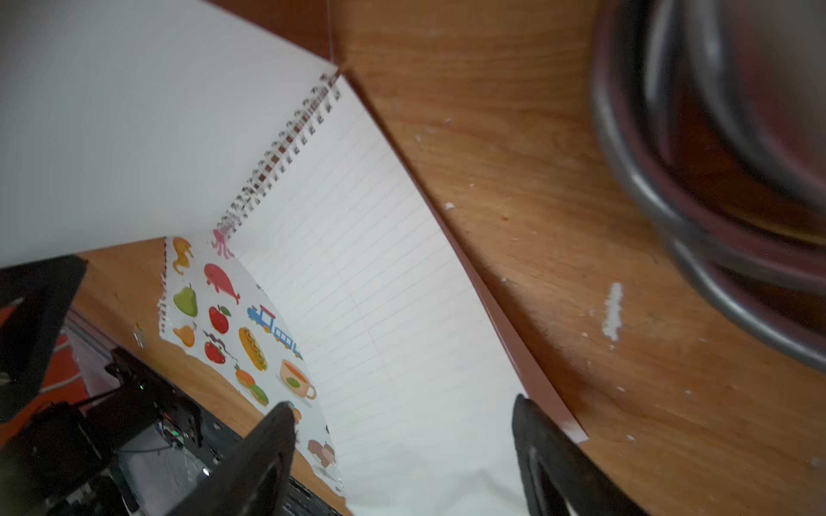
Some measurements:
How far is the lined page at pixel (379,291) beyond where the jaws currently end, along the gripper axis? Reply in plain English.
Projected onto the approach axis, the distance from the fingertips to the lined page at pixel (379,291) comes to 9.2cm.
For this frame, decide whether the end effector is aligned with the lined page at pixel (379,291) to within 1cm. Write 1 for yes and 0 for no.
0
